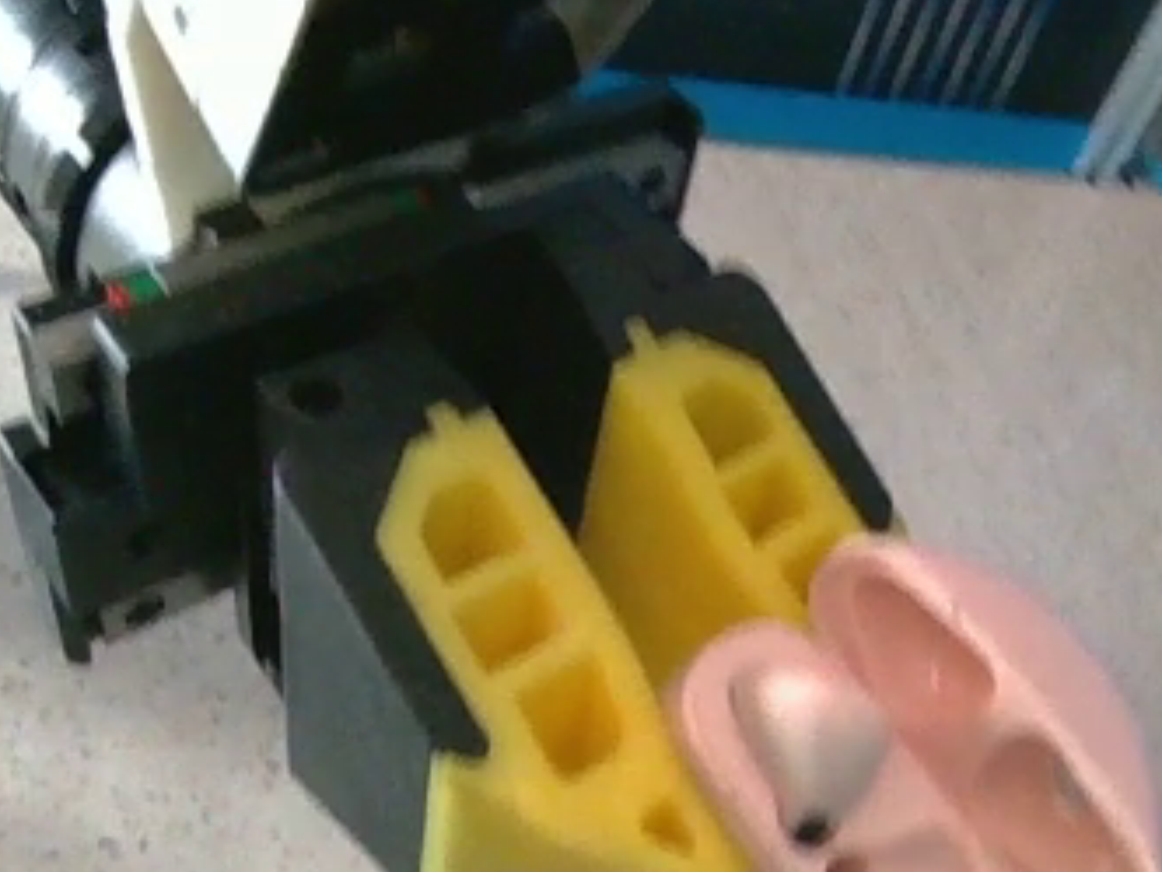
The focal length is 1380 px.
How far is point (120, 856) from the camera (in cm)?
40.0
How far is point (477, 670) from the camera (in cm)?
14.0
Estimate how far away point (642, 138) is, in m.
0.194
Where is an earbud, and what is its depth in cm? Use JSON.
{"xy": [817, 737], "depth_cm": 14.1}
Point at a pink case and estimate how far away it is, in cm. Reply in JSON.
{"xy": [943, 726], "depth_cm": 14.4}
